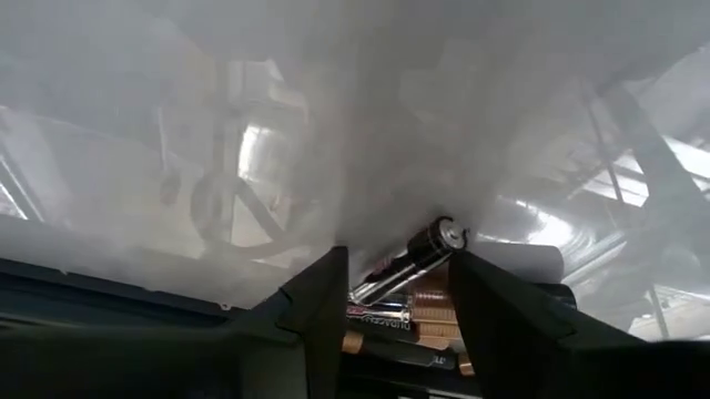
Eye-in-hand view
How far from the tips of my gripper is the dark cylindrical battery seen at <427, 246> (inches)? Around 0.7 in, I'd say.
